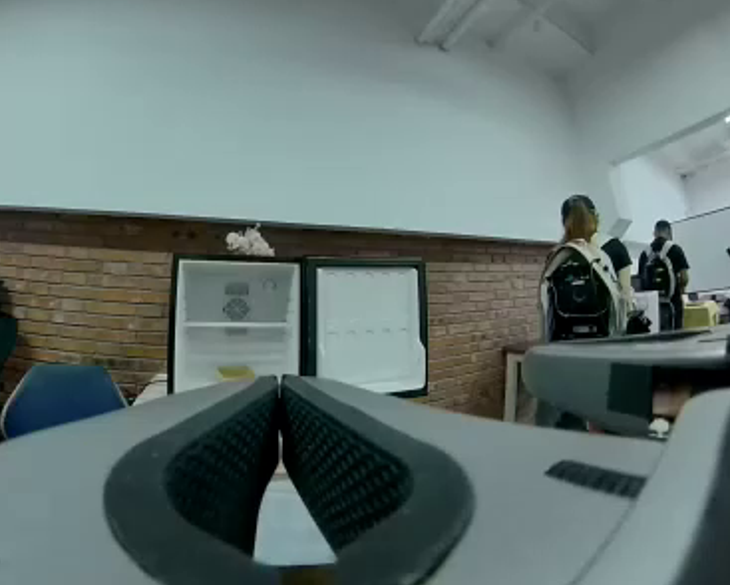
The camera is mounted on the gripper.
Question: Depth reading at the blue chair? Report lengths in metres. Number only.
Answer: 0.70

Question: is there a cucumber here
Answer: no

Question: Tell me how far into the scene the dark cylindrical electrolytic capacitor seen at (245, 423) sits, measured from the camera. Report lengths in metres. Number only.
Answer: not in view

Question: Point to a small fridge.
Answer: (233, 321)

